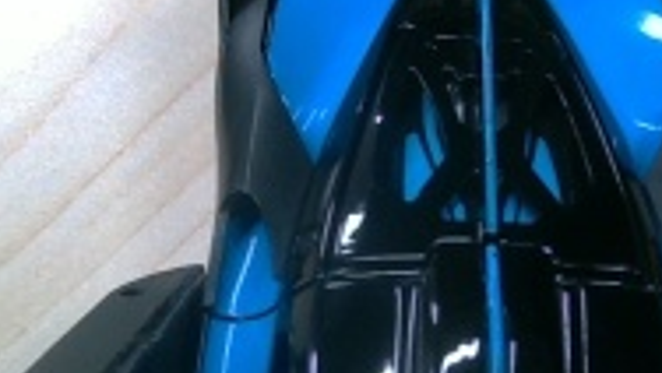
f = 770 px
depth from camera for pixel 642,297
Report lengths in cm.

About 7.6 centimetres from the camera.

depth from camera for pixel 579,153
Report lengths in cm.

About 8.3 centimetres from the camera.

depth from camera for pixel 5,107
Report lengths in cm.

About 13.0 centimetres from the camera.

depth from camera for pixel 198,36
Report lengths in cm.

About 13.6 centimetres from the camera.

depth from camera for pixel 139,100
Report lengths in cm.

About 13.0 centimetres from the camera.

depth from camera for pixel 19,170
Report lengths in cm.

About 12.4 centimetres from the camera.

